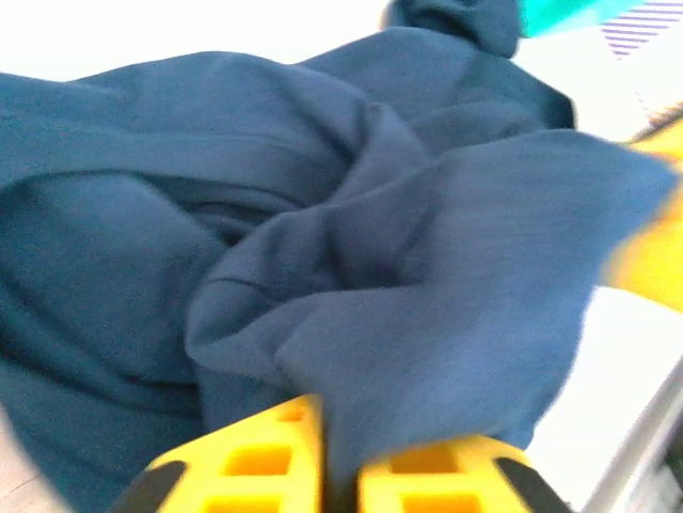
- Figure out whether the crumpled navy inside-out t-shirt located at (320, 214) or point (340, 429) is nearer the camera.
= point (340, 429)
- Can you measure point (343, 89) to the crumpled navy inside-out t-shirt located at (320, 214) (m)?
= 0.079
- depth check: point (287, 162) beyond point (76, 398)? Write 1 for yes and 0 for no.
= 1
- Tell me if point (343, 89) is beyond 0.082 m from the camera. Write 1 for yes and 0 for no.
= 1
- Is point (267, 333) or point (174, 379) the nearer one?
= point (267, 333)
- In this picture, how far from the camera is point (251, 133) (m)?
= 0.168
